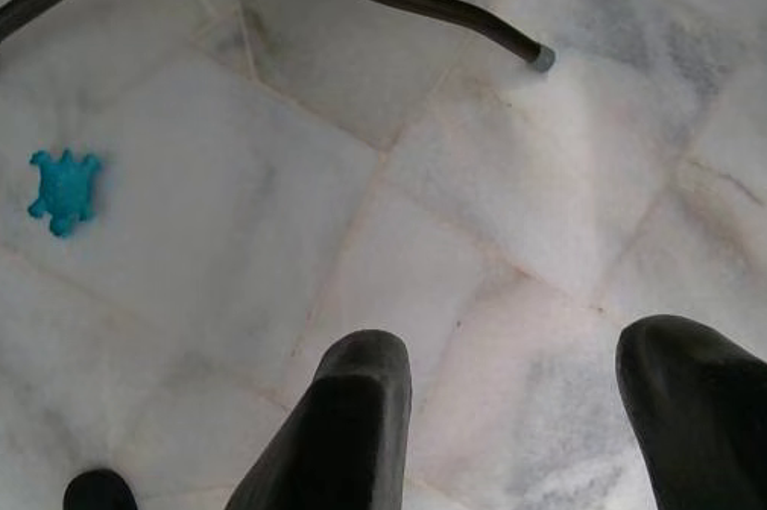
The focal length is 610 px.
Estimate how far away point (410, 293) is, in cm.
66.1
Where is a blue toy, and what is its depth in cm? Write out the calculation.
Pixel: (67, 179)
Endpoints: (63, 237), (66, 151)
Apparent size = √((66 - 63)² + (237 - 151)²) = 86 px
Actual size ≈ 9.3 cm
Distance = focal length · actual size / apparent size = 610 · 9.3 / 86 = 66.0 cm
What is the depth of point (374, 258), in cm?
66.3
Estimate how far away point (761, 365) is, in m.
0.08
